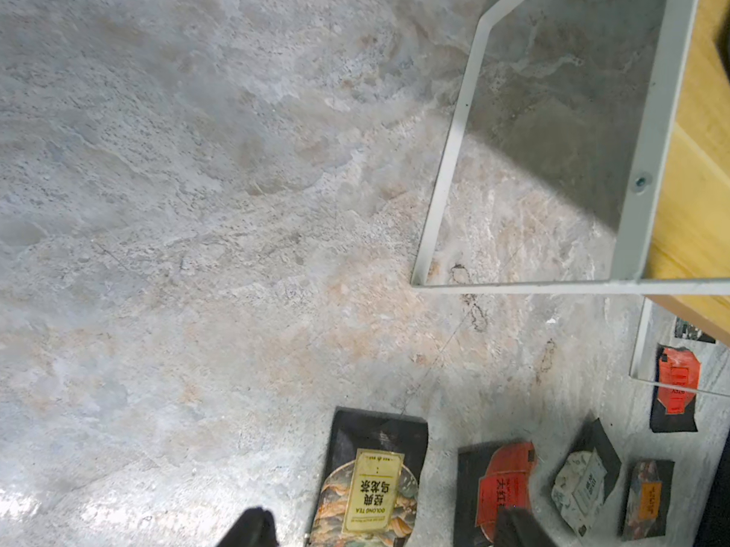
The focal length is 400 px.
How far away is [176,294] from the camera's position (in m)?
0.225

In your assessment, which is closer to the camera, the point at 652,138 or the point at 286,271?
the point at 652,138

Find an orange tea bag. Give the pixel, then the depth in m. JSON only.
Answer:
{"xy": [646, 498], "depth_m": 0.405}

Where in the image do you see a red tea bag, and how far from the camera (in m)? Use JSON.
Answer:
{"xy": [502, 476], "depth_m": 0.316}

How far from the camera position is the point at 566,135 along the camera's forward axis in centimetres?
36.2

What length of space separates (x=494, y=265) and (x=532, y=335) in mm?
71

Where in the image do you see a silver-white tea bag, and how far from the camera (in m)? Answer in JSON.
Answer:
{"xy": [583, 486], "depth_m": 0.353}

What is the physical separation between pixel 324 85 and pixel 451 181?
0.109 meters

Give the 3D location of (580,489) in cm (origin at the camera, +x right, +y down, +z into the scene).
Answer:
(19.8, 18.5, 35.0)

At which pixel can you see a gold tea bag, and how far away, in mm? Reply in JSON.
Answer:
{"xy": [368, 489], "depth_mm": 267}

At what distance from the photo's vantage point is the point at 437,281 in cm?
29.8

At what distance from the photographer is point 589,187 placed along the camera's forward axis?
0.374 metres

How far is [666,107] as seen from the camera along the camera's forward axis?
0.152m

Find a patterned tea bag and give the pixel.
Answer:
(692, 329)

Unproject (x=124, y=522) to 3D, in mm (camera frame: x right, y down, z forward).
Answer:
(-125, 122, 211)

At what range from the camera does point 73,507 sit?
20.3 centimetres

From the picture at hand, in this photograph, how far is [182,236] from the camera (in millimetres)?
228

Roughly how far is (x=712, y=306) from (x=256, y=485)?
0.249m

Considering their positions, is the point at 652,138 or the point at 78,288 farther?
the point at 78,288

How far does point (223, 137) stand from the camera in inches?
9.36

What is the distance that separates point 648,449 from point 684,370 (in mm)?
94

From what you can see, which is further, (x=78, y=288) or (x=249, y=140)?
(x=249, y=140)
